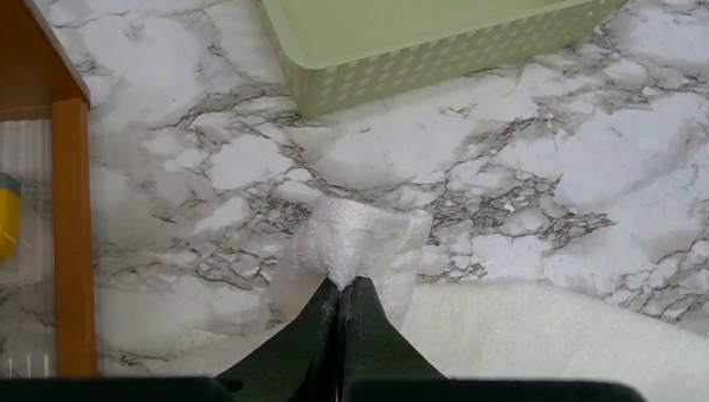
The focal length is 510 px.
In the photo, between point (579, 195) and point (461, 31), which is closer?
point (461, 31)

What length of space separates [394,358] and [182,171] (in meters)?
0.313

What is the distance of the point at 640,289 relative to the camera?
393 millimetres

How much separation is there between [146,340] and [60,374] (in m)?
0.050

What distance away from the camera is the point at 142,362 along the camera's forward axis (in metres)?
0.323

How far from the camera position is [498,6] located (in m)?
0.455

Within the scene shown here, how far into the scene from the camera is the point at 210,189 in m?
0.365

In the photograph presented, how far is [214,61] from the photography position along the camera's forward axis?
1.305ft

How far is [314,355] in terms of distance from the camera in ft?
0.287

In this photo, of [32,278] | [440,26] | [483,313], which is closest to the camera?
[32,278]

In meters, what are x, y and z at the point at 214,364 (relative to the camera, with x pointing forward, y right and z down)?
(0.329, -0.090, 0.106)

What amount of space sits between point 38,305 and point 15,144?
0.111 m

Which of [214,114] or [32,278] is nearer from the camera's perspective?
[32,278]

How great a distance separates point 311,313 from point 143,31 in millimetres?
357

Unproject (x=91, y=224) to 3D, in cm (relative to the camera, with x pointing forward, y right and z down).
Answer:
(34.5, -17.5, 1.6)

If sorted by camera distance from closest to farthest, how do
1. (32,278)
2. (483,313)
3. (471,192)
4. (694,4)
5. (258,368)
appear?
1. (258,368)
2. (32,278)
3. (483,313)
4. (471,192)
5. (694,4)

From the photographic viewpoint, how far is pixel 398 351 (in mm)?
88

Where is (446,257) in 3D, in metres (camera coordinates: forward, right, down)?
(0.376, 0.068, 0.042)

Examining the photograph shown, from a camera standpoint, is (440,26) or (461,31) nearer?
(461,31)

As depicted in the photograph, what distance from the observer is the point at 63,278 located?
312 mm

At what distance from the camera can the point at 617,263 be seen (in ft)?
1.303

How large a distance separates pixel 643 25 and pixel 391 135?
28.2cm

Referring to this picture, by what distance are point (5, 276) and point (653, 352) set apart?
1.493ft
